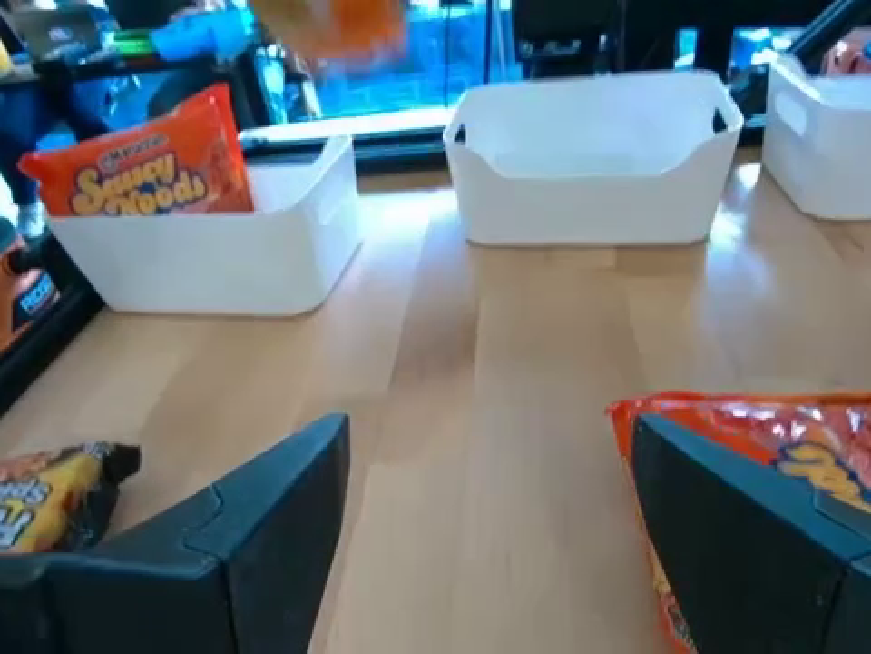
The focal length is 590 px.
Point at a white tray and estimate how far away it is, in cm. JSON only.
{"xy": [592, 157], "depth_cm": 51.0}
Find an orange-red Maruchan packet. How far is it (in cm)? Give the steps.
Position in the image: (164, 166)
Endpoints: (40, 190), (239, 145)
Apparent size = √((239 - 40)² + (190 - 145)²) = 204 px
Real size ≈ 13.6 cm
Distance = focal length × real size / apparent size = 590 × 13.6 / 204 = 39.3 cm
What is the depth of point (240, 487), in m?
0.074
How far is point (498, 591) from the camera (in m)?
0.233
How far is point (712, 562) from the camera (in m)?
0.080
